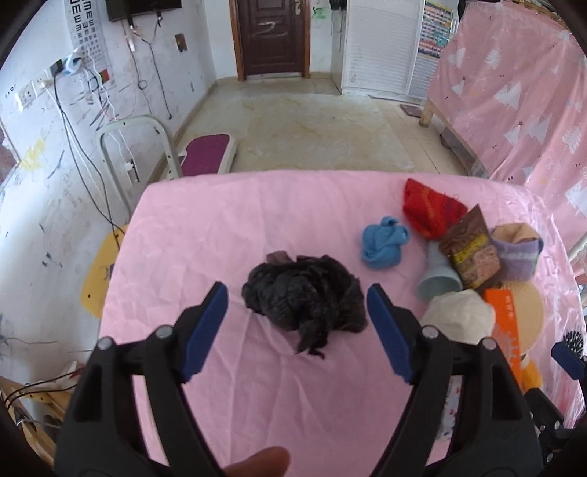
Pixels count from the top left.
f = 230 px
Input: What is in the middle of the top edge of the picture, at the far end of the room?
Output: It is a dark brown door.
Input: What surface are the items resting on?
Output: They are resting on a table with a pale pink top.
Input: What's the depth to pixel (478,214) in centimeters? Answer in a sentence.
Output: In camera coordinates, pixel (478,214) has a depth of 12.0 cm.
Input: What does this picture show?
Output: A gripper with dark jaws is held over a table with a crumpled black item in the middle and a cluster of colorful wrapped or bundled items on the right, in a room with a door at the back.
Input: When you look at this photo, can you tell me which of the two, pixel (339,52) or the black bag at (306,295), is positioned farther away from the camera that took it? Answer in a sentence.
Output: When pixel (339,52) and the black bag at (306,295) are compared by camera distance, the farther is pixel (339,52).
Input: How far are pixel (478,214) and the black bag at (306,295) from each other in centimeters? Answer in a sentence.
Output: distance from pixel (478,214) to the black bag at (306,295) is roughly 13.1 cm
